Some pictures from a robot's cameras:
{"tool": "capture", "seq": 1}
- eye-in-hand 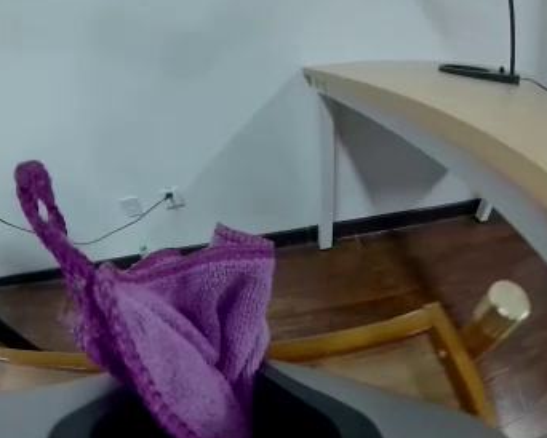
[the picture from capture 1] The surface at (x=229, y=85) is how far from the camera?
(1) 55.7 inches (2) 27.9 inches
2
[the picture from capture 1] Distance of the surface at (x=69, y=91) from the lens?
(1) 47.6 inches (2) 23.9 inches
2
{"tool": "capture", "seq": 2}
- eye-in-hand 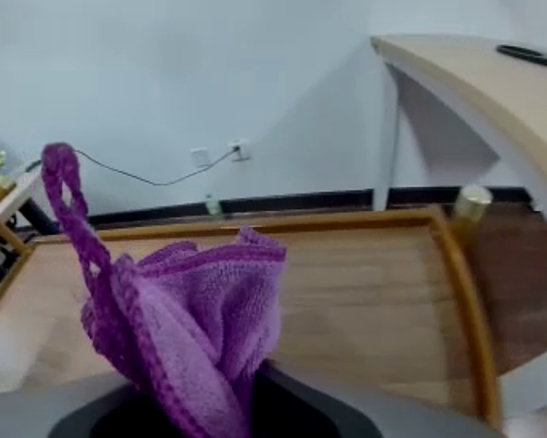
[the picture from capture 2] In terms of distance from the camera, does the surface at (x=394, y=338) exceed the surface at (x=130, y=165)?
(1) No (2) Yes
1
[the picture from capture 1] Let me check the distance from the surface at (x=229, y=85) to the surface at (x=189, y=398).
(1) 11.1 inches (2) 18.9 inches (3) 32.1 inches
3
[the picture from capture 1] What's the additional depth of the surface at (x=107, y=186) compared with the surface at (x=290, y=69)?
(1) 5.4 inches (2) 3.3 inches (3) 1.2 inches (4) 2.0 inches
1
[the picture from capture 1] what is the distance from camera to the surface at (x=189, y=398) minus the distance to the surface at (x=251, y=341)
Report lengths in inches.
-1.0 inches
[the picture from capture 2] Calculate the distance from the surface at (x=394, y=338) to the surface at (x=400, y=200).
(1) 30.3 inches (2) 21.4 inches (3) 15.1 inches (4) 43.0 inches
4
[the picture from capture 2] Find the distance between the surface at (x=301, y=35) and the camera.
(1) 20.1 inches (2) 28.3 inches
2
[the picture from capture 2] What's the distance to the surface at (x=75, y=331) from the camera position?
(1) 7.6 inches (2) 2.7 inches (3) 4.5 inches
1
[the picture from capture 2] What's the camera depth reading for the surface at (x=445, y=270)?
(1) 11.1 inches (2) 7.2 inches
2
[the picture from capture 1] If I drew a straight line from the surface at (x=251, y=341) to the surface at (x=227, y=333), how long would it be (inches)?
0.4 inches
